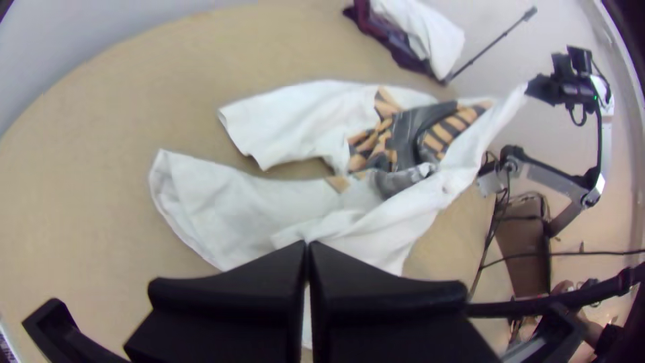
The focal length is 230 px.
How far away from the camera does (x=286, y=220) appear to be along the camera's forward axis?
0.25 m

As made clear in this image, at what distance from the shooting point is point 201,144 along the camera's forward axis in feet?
0.83

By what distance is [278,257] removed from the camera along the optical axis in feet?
0.25

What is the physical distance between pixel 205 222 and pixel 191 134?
0.11 m

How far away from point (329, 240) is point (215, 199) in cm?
13.3

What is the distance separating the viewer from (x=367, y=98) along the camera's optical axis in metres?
0.32

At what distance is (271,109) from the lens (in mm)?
284

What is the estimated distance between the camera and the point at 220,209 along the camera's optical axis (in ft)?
0.73

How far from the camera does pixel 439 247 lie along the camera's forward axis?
0.34 m

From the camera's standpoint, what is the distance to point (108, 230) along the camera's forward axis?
0.18 m

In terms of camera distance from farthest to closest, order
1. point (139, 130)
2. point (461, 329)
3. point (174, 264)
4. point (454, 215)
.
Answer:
point (454, 215) > point (139, 130) > point (174, 264) > point (461, 329)

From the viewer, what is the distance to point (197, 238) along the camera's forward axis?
0.21 meters

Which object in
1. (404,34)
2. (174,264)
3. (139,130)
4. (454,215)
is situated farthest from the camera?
(404,34)

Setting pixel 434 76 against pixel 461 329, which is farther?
pixel 434 76

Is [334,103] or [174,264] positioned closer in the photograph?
[174,264]

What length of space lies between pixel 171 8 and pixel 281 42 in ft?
0.82

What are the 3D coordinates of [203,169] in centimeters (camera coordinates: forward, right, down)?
(21.1, -9.9, -1.6)

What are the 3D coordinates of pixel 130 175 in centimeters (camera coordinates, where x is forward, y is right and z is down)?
(20.7, -19.8, -1.2)

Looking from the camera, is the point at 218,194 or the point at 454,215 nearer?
the point at 218,194

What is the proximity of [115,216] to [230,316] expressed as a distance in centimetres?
24.2

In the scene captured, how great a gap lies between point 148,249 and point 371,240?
0.694ft

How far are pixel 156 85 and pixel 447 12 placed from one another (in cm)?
203.2

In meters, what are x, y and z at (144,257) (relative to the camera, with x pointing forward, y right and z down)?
(0.188, -0.166, 0.073)
